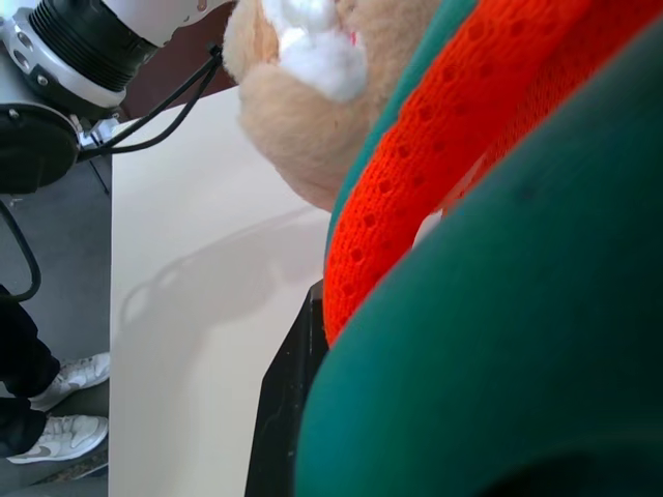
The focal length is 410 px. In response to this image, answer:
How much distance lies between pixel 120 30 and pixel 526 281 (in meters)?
0.241

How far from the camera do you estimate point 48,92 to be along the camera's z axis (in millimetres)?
223

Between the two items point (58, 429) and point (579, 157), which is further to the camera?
point (58, 429)

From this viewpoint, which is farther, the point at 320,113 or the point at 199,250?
the point at 199,250

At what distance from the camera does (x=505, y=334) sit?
2.18 inches

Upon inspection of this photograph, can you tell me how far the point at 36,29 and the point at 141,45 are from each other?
0.163 feet

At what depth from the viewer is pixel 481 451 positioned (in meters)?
0.057

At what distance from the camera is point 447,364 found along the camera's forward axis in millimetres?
56

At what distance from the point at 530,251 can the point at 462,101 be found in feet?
0.078

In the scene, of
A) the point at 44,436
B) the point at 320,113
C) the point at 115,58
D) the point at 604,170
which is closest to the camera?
the point at 604,170

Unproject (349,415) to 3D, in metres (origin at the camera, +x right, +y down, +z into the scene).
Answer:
(0.003, 0.024, 0.058)

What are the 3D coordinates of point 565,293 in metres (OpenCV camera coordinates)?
(0.032, 0.006, 0.054)

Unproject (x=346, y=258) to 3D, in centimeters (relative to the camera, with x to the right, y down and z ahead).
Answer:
(0.3, 0.2, 6.7)

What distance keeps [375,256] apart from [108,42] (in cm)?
22.4

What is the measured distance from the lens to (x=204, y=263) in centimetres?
37.2

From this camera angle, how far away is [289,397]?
6.8cm

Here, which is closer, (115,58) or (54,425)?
(115,58)

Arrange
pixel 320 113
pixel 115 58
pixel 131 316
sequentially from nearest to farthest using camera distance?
pixel 320 113, pixel 115 58, pixel 131 316

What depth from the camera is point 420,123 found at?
0.061 meters

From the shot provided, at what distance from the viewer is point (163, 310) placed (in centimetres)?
34.7

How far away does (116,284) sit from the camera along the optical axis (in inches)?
14.81

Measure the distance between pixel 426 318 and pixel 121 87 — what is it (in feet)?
0.830
